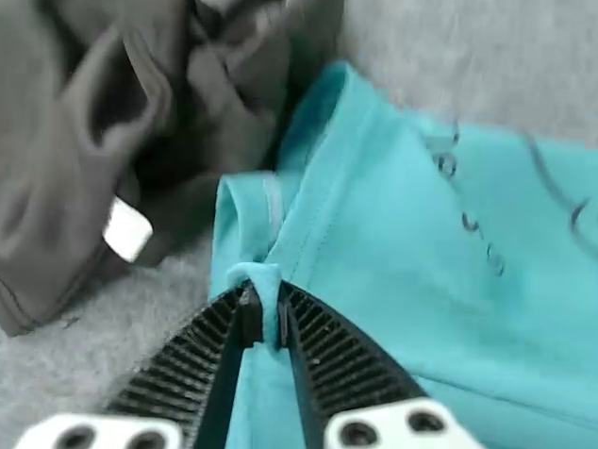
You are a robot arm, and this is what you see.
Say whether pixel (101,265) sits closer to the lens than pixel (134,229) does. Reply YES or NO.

NO

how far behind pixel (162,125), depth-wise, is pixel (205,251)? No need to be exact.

In this image, pixel (205,251) is behind pixel (162,125) by roughly 0.04 m.

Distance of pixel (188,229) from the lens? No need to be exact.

The distance between the lens and pixel (188,229) is 0.17 m.

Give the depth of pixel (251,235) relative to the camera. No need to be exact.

Pixel (251,235) appears at a camera distance of 0.15 m.

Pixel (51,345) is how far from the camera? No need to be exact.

The range from the camera to pixel (51,345) is 0.17 m.

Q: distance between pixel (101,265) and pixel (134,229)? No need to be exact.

The vector from pixel (101,265) to pixel (134,229) has a length of 0.05 m.

